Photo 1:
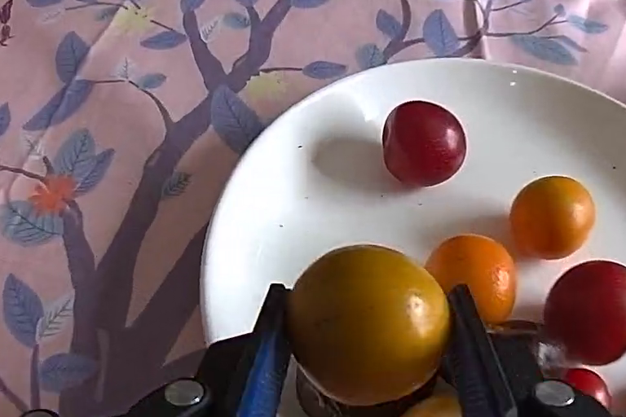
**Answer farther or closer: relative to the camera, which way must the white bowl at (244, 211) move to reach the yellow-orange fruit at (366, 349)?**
closer

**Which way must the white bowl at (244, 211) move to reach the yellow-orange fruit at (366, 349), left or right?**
right

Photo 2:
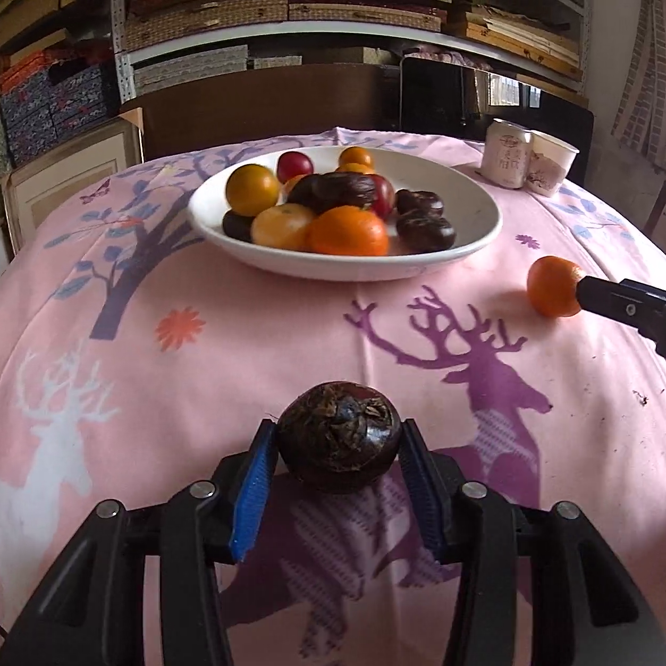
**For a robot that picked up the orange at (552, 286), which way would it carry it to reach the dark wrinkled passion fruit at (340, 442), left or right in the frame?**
left

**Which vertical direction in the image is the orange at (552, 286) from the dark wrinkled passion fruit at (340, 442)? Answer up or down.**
up

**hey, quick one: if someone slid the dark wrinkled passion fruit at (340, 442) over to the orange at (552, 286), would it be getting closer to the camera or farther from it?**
farther

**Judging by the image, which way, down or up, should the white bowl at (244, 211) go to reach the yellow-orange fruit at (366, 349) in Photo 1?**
down

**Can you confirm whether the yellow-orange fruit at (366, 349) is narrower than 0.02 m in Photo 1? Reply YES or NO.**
NO

